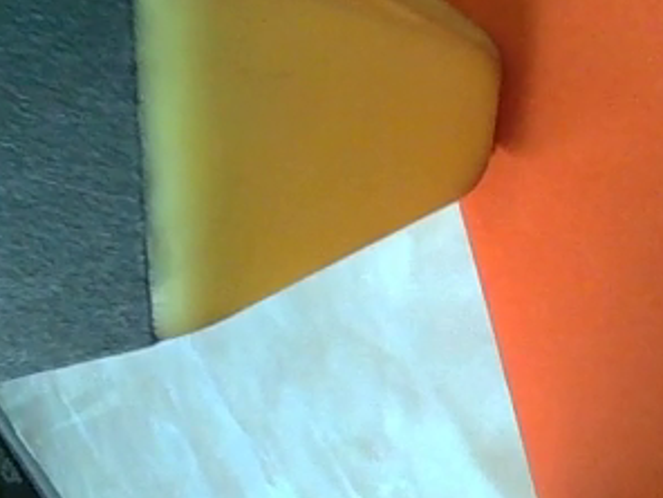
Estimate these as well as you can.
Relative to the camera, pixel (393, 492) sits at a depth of 14.3 cm.
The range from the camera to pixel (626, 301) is 9.0 cm.
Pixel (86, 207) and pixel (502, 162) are 4.6 cm apart.
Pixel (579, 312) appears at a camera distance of 9.5 cm.
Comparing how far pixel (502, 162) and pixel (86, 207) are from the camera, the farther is pixel (502, 162).
